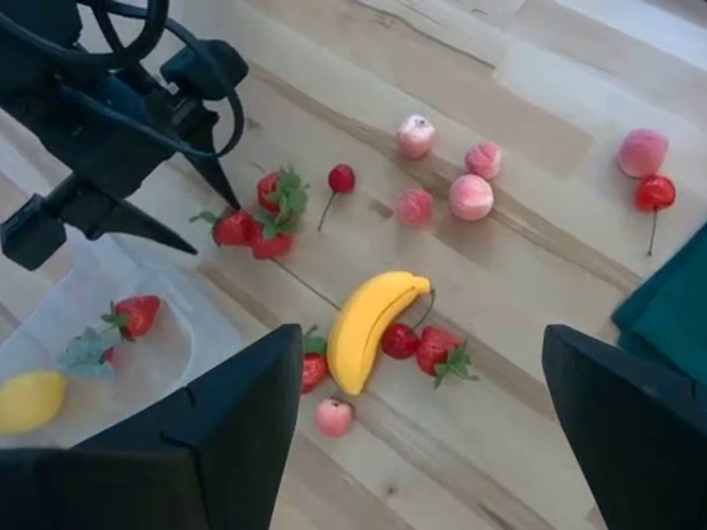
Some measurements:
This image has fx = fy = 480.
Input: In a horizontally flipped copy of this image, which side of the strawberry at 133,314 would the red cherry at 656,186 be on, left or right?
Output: left
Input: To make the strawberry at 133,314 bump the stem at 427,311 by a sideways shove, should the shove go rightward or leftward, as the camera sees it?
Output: rightward
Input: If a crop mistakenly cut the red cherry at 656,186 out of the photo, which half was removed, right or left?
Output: right
